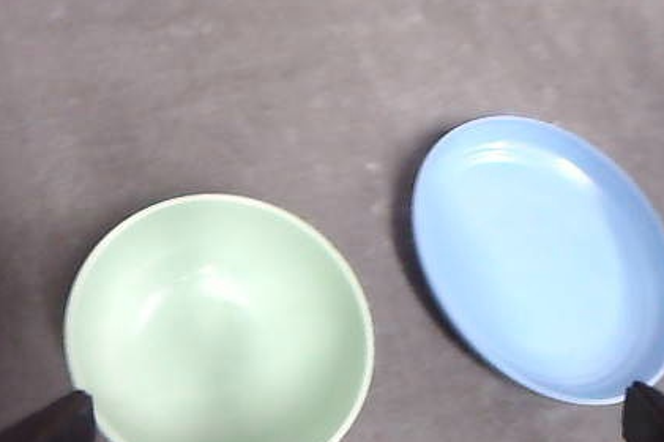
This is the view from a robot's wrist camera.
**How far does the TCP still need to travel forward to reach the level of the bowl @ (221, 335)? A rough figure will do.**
Roughly 23 cm.

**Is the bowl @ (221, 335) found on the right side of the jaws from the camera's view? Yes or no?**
no

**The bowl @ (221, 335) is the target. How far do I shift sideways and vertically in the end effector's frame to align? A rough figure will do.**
Left 7 cm, then down 11 cm.

